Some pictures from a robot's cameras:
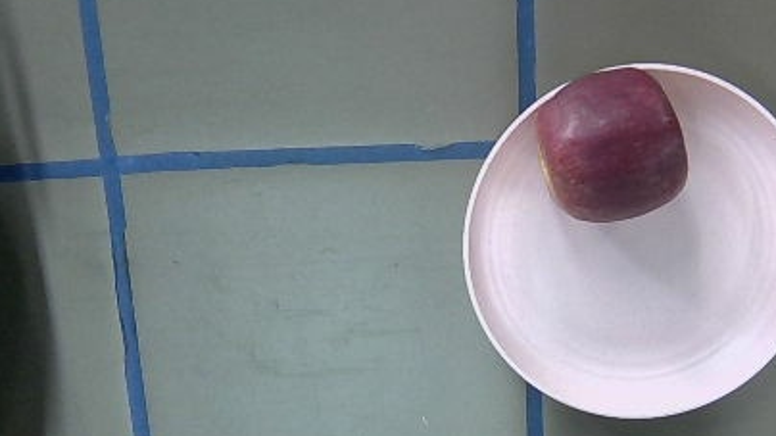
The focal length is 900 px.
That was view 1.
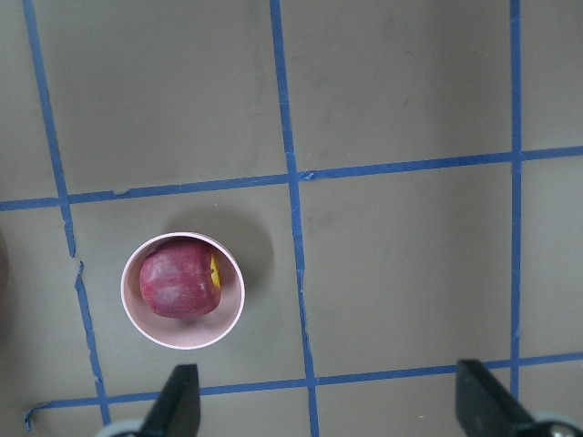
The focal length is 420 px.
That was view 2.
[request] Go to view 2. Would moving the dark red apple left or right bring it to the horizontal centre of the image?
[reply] right
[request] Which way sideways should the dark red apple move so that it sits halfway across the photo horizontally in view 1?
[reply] left
